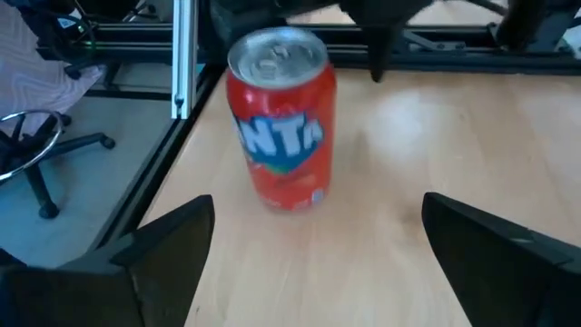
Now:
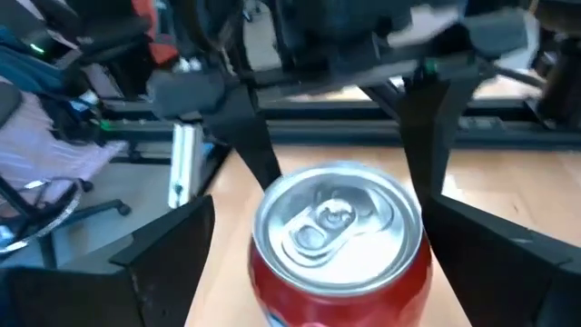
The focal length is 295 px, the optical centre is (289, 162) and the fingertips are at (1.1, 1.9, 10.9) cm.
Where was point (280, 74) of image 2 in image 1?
out of view
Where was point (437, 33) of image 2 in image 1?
out of view
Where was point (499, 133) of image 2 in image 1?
[459, 54]
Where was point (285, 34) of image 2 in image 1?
out of view
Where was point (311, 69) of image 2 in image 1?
out of view
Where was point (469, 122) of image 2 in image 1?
[438, 45]
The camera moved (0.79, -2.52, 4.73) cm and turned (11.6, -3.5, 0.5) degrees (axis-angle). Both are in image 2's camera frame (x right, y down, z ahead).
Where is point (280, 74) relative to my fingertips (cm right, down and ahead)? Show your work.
In image 1: out of view, so can't triangulate
Depth by eye ≈ 14.6 cm
Right of the camera = (x - centre x) · depth / focal length = (280 - 289) · 14.6 / 295 = -0.4 cm
Down from the camera = (y - centre y) · depth / focal length = (74 - 162) · 14.6 / 295 = -4.4 cm
Offset = (right, down, depth) - fingertips = (-0.4, -4.4, 14.6) - (1.1, 1.9, 10.9) = (-1.5, -6.3, 3.7) cm
Between the fingers? no
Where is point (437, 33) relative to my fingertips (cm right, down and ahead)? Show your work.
In image 1: out of view, so can't triangulate
Depth by eye ≈ 14.9 cm
Right of the camera = (x - centre x) · depth / focal length = (437 - 289) · 14.9 / 295 = 7.5 cm
Down from the camera = (y - centre y) · depth / focal length = (33 - 162) · 14.9 / 295 = -6.5 cm
Offset = (right, down, depth) - fingertips = (7.5, -6.5, 14.9) - (1.1, 1.9, 10.9) = (6.4, -8.4, 4.0) cm
Between the fingers? no
